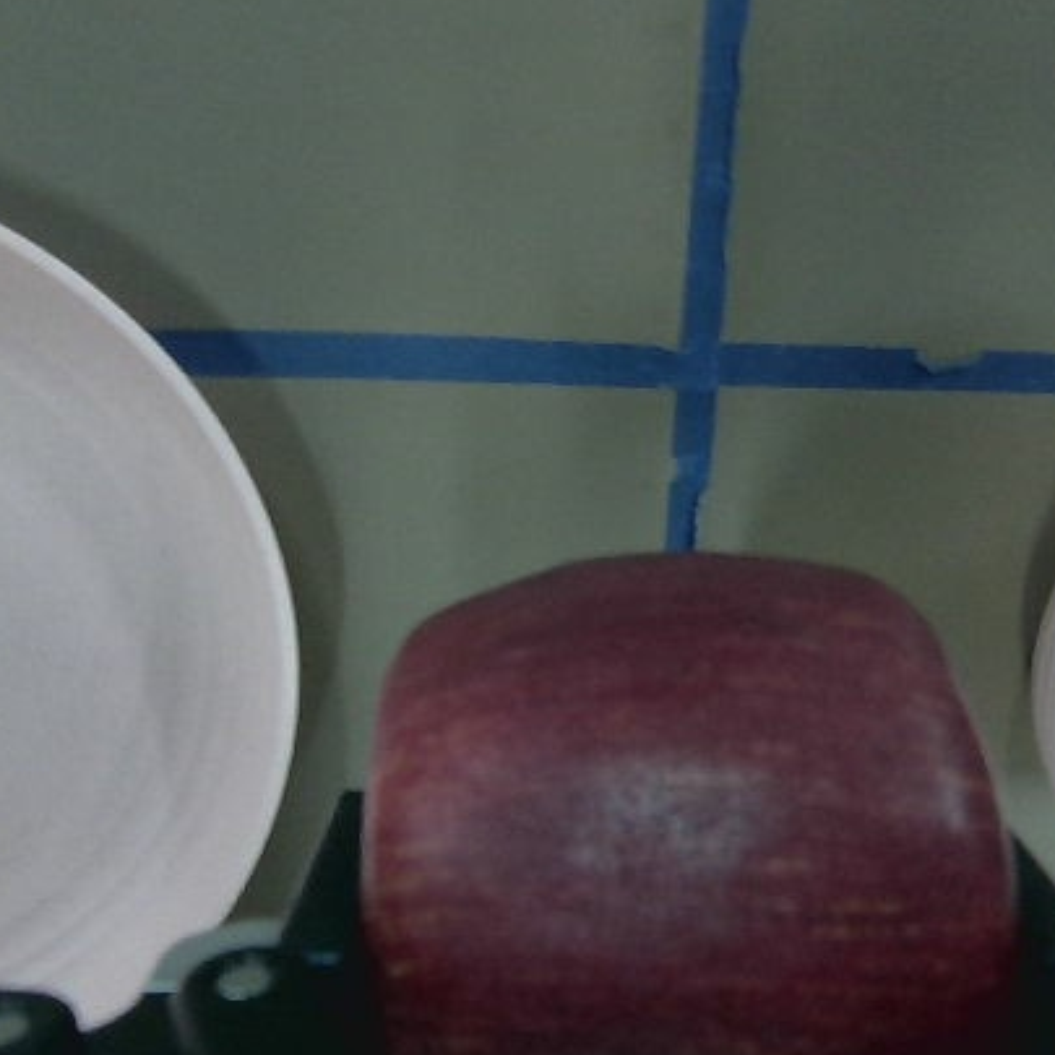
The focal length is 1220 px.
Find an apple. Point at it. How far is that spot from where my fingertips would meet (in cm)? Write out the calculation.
Where the fingertips would meet: pixel (661, 853), depth: about 15.9 cm
Apple: pixel (689, 886), depth: about 11.8 cm
Ahead = object depth - fingertip depth = 11.8 - 15.9 = -4.1 cm
Right of the fingertips: about 0.0 cm
Down from the fingertips: about -0.7 cm
Distance = sqrt(ahead^2 + right^2 + down^2) = sqrt((-4.1)^2 + 0.0^2 + (-0.7)^2) = 4.2 cm
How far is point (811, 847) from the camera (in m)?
0.120
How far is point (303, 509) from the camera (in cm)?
26.6
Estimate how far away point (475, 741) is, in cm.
13.9
